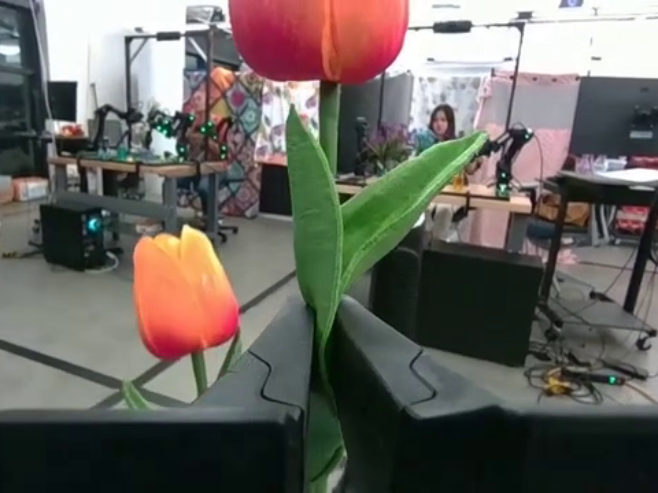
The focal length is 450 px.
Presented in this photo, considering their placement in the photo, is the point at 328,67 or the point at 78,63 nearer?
the point at 328,67

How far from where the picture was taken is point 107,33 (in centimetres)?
393.6

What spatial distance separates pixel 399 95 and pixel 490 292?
182.0cm

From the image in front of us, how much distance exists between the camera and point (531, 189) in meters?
2.79

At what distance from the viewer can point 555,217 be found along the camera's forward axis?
2.91 metres

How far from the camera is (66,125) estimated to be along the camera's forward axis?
3552 mm

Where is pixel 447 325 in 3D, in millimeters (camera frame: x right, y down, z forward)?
(637, 428, 2491)

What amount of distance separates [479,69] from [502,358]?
6.939ft

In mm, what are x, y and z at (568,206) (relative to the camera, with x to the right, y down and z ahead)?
(1465, -251, 2875)

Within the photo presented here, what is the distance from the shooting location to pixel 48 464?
3.2 cm

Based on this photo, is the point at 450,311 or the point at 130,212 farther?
the point at 130,212

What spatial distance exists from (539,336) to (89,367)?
2495mm

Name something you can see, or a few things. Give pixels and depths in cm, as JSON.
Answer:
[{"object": "orange tulip", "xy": [320, 33], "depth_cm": 8.0}]

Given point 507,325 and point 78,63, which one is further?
point 78,63

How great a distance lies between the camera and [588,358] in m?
2.57

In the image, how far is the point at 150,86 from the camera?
160.06 inches

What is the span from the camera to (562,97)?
3618 mm

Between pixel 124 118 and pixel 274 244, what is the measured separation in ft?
5.63
